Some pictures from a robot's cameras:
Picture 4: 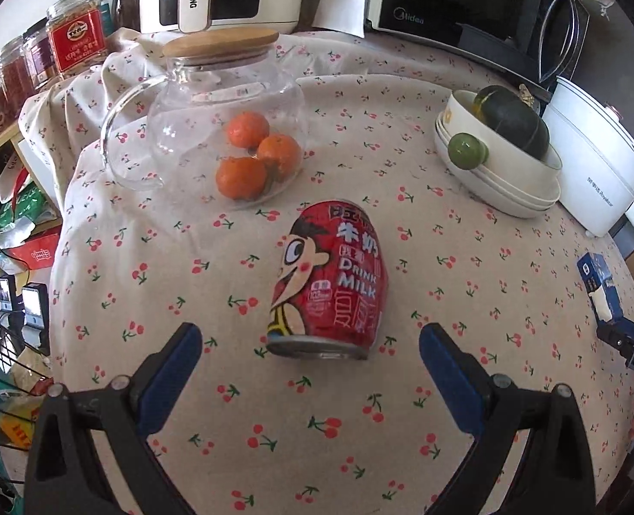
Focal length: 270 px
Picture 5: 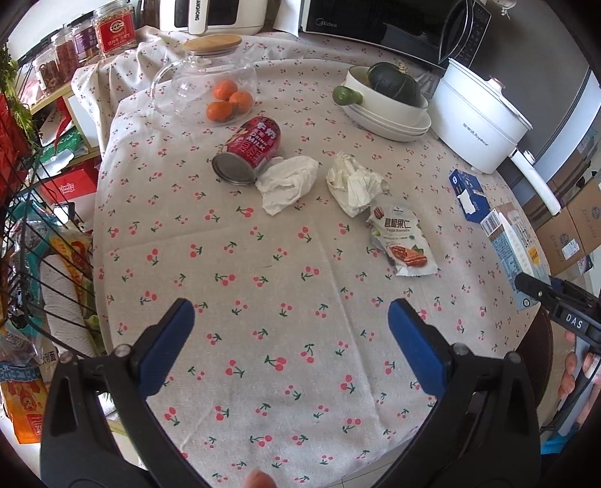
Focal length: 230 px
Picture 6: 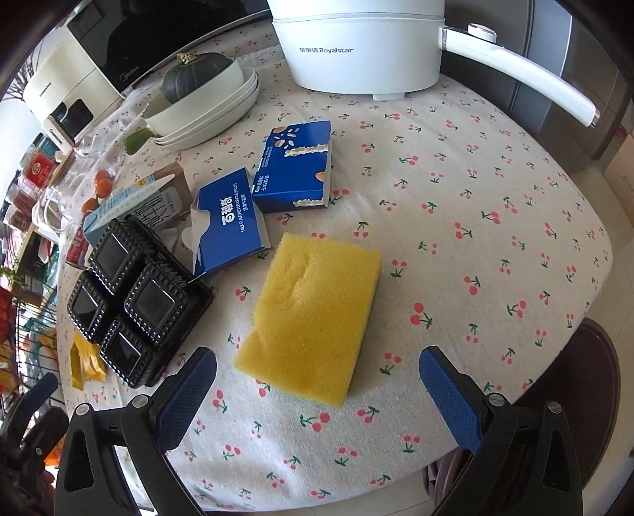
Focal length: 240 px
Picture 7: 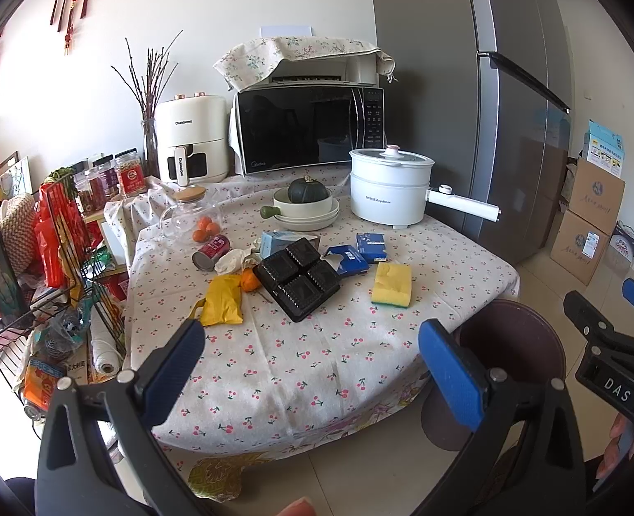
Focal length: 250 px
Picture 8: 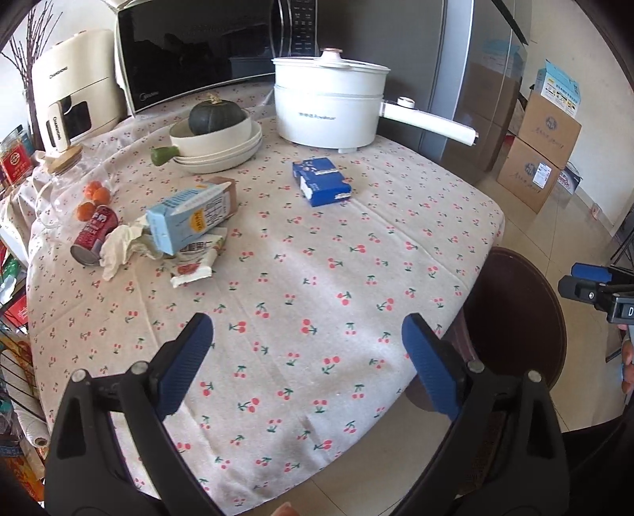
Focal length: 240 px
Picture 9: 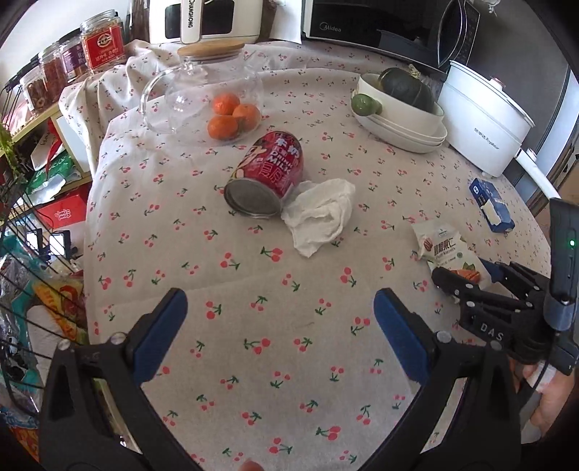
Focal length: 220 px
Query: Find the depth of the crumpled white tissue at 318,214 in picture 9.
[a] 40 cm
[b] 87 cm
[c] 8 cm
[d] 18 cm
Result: [d] 18 cm
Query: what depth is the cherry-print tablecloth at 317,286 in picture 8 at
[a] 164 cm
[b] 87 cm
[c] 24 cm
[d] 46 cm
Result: [c] 24 cm
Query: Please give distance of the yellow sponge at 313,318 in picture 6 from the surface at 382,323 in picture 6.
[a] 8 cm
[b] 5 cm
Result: [b] 5 cm
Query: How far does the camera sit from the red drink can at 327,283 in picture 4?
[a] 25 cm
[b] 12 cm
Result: [b] 12 cm
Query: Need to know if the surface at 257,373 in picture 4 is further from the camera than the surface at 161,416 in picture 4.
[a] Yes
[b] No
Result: [a] Yes
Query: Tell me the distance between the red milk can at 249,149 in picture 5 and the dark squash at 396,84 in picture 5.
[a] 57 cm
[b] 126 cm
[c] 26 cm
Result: [c] 26 cm
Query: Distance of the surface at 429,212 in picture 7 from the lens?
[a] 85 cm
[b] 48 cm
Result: [a] 85 cm
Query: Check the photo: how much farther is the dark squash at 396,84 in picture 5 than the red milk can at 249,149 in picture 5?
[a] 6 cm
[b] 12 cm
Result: [a] 6 cm
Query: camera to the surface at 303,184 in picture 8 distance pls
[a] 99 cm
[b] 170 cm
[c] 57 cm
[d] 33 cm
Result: [d] 33 cm
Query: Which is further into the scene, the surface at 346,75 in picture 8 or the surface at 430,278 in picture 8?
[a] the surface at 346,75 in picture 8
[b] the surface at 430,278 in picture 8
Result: [a] the surface at 346,75 in picture 8
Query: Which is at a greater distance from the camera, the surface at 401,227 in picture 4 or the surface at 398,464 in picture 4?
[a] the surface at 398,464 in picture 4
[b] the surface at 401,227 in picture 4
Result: [b] the surface at 401,227 in picture 4
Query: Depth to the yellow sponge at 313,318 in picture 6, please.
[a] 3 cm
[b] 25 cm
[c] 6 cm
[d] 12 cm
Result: [d] 12 cm
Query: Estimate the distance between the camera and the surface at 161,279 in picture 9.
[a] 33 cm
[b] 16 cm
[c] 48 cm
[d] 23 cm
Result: [b] 16 cm
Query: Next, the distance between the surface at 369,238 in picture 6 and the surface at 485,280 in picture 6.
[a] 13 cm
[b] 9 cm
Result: [b] 9 cm
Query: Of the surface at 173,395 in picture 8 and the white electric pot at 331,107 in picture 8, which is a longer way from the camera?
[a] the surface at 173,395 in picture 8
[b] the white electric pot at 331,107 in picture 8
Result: [b] the white electric pot at 331,107 in picture 8
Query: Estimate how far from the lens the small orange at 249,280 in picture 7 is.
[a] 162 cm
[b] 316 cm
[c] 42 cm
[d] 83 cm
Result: [c] 42 cm
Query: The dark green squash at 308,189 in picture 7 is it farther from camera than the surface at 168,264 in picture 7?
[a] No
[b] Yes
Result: [b] Yes
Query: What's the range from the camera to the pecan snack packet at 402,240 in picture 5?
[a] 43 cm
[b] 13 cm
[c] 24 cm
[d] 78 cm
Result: [c] 24 cm
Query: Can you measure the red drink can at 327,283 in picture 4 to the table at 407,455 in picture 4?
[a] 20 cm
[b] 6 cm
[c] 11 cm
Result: [c] 11 cm
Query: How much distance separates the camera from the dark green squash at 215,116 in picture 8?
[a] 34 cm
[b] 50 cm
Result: [a] 34 cm
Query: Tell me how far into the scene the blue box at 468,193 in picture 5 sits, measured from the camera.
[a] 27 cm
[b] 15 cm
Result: [a] 27 cm
